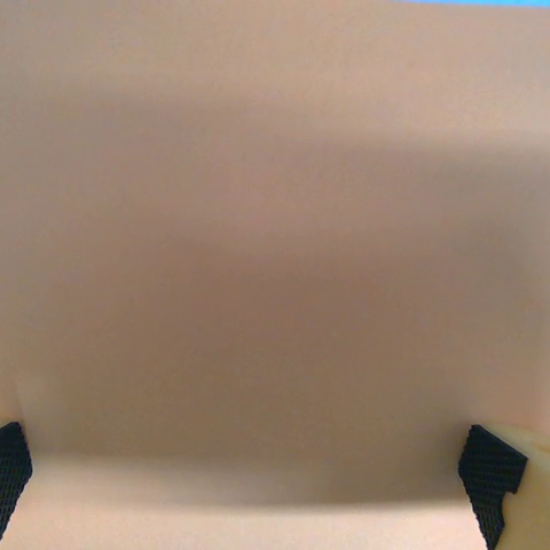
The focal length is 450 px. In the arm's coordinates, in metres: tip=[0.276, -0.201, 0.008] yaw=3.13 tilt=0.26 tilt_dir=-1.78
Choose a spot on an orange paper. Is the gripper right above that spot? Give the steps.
Orange paper: pixel (248, 229)
Going straight down, the gripper lands at: (243, 443)
Gap right in the image ≈ 0.000 m
Gap up in the image ≈ 0.044 m
Image right, in the arm's axes = (cos(yaw), sin(yaw)) = (cos(3.13), sin(3.13)) = (-1.000, 0.012)
Image up, in the arm's axes = (-sin(yaw), cos(yaw)) = (-0.012, -1.000)
Move = gap right × image right + gap up × image up = 0.000 × (-1.000, 0.012) + 0.044 × (-0.012, -1.000) = (-0.001, -0.044) m
New position = tip + move = (0.276, -0.201) + (-0.001, -0.044) = (0.275, -0.245) m
Distance to move = √((-0.001)² + (-0.044)²) = 0.044 m
Lined up (within 0.02 m)? 0.044 ≥ 0.02, so no
